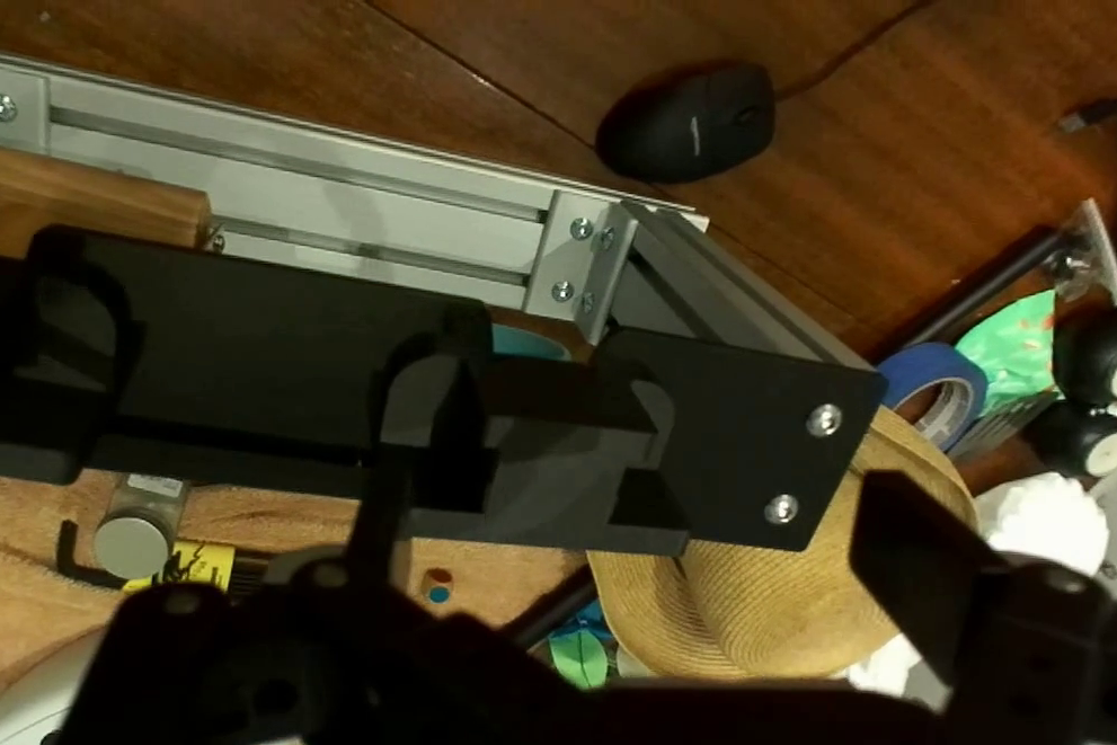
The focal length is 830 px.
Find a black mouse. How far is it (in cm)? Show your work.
Location: (689, 125)
Endpoints: (598, 153), (773, 105)
Span in pixels = sqrt((773 - 598)**2 + (153 - 105)**2) = 181 px
Physical span ~ 10.7 cm
Distance = focal length * physical span / span in pixels = 830 * 10.7 / 181 = 49.1 cm
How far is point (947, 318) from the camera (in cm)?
59.4
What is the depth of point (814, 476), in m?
0.320
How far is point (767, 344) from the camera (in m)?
0.316
